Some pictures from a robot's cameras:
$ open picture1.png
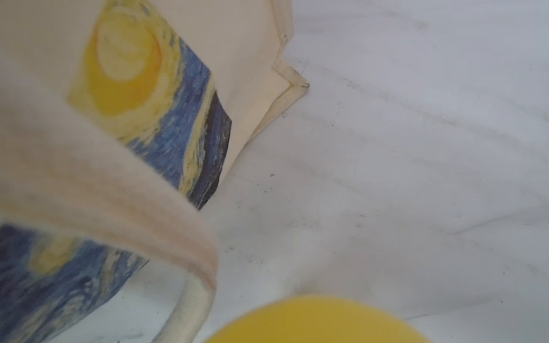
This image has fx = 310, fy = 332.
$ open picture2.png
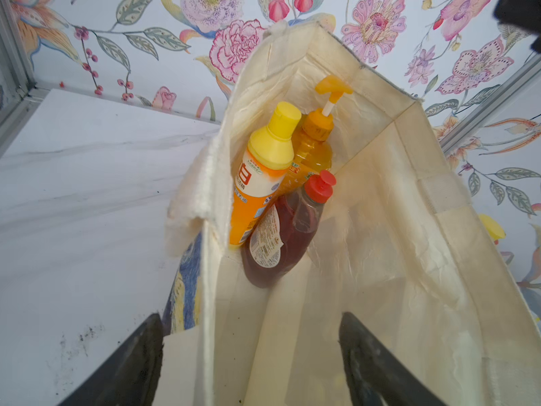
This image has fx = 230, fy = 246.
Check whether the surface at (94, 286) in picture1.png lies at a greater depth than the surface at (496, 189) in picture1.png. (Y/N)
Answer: N
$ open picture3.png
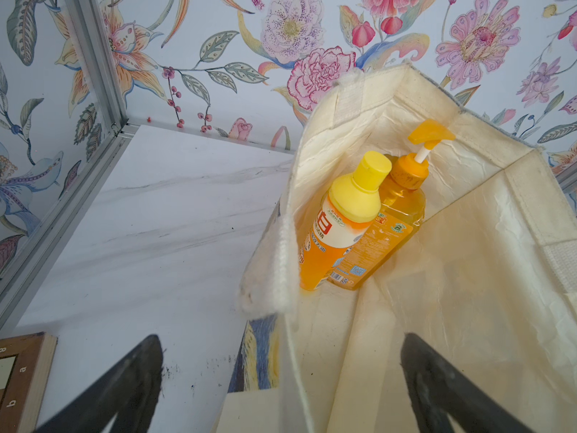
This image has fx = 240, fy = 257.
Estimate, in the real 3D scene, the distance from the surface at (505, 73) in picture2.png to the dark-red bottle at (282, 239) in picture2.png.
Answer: Around 860 mm.
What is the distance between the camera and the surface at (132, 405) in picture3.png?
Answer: The surface at (132, 405) in picture3.png sits about 81 mm away.
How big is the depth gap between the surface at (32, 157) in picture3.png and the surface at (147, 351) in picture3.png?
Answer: 280 mm more distance.
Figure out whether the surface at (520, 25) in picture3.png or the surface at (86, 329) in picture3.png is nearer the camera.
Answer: Looks like the surface at (86, 329) in picture3.png.
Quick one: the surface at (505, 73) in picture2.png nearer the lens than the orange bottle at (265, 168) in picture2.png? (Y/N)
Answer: N
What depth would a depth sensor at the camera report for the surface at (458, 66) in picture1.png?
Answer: Its depth is about 274 mm.
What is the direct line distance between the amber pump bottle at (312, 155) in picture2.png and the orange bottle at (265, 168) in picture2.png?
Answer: It's about 74 mm.
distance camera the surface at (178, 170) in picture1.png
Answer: 138 mm.
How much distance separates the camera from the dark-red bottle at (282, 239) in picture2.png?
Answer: I'd estimate 274 mm.
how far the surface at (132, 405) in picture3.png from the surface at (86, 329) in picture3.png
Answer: They're about 294 mm apart.
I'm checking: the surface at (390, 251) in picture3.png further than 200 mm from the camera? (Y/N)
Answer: Y
